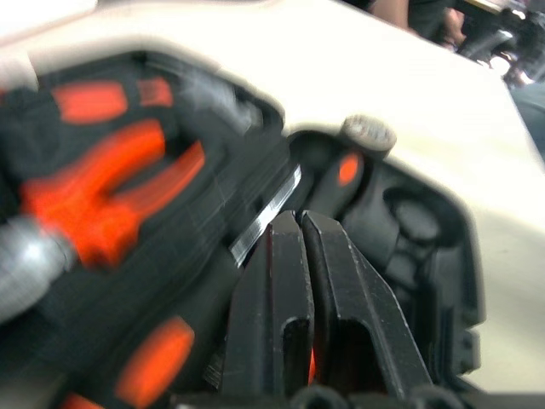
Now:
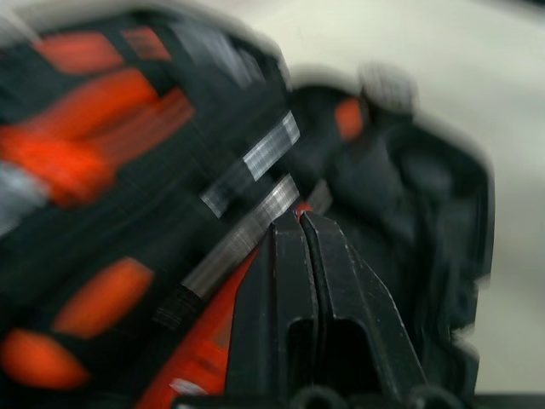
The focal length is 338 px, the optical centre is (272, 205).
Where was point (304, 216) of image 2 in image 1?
on the gripper
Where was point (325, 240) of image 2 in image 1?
on the gripper
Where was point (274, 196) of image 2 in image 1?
hidden
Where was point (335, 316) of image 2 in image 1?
on the gripper
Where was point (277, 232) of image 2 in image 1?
on the gripper
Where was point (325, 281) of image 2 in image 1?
on the gripper
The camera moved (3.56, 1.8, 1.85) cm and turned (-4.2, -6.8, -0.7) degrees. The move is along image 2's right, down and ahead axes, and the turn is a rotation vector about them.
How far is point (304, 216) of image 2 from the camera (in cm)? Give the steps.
Same point in image 1: it moves with the camera, so can't triangulate
Depth by eye ≈ 9.0 cm
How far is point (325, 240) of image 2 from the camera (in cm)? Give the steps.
Same point in image 1: it moves with the camera, so can't triangulate
Depth by eye ≈ 7.4 cm
